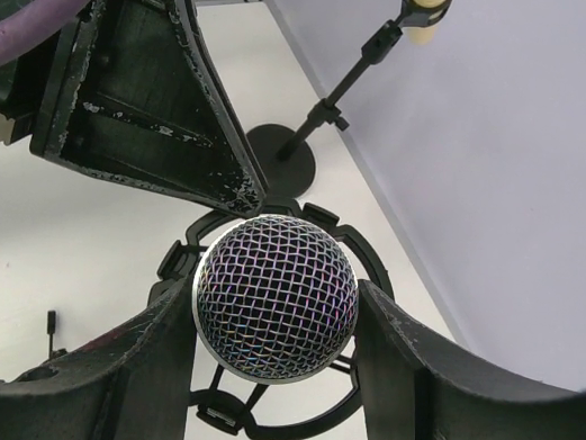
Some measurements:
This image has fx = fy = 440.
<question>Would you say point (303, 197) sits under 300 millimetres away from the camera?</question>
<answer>no</answer>
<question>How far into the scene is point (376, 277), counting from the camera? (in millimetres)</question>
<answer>205</answer>
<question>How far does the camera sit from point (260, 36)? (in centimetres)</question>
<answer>70.6</answer>
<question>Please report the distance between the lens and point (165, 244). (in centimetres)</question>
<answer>51.3</answer>
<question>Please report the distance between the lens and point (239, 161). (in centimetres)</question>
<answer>17.5</answer>
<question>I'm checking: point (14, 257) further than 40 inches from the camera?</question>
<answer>no</answer>
